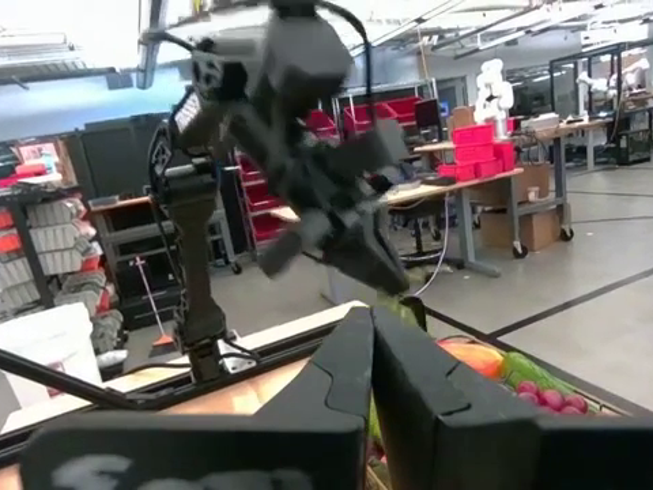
Query: camera to the spot at (319, 282) distance pls
Result: ~3.92 meters.
Query: how far is it the spot at (135, 181) to the spot at (18, 120)
Result: ~1.70 meters.
Query: What's the camera depth reading for the spot at (18, 120)?
Result: ~4.59 meters.
Query: Of the spot at (135, 181) and the spot at (648, 124), which lies nearer to the camera?
Result: The spot at (135, 181).
Query: In this picture, how far from the camera is the spot at (350, 400)?
Result: ~0.06 meters.
Query: Depth-wise, the spot at (563, 297) or the spot at (11, 340): which comes first?
Result: The spot at (11, 340).
